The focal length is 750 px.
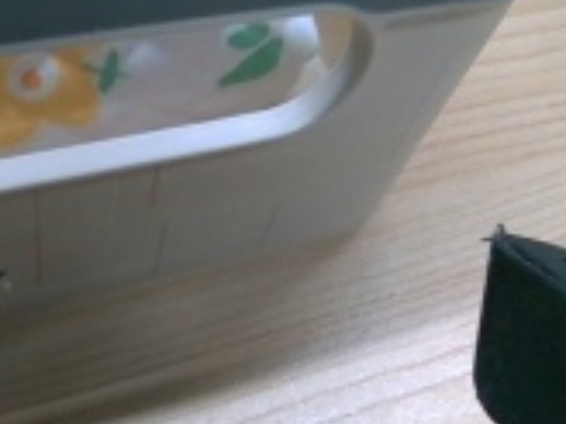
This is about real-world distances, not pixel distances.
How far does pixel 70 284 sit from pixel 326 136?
0.193 feet

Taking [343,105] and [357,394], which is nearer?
[343,105]

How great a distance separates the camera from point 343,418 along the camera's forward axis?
0.154 m

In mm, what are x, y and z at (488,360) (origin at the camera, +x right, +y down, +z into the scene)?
(26, 20, 103)

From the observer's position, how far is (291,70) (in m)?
0.146

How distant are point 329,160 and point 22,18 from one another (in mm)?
71

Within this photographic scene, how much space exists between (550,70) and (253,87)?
5.25 inches

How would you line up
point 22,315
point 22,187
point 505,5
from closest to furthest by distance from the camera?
1. point 22,187
2. point 505,5
3. point 22,315

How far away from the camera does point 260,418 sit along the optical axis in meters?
0.150

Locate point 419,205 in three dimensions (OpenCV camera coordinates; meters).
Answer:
(0.033, -0.001, 0.197)

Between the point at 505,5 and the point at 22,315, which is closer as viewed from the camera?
the point at 505,5

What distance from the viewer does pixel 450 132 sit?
0.217 m

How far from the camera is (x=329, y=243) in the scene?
0.597 feet

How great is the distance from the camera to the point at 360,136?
0.140 meters

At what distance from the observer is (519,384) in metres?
0.096

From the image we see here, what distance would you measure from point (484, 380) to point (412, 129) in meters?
0.060

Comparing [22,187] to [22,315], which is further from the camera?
[22,315]

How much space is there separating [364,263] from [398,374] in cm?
2.8

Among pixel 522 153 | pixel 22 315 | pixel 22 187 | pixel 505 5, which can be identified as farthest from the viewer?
pixel 522 153

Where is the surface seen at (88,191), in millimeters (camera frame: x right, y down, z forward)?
(-31, -3, 116)

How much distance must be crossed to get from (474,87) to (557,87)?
0.027 meters

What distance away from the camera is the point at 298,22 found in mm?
143

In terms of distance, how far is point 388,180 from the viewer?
0.547 ft
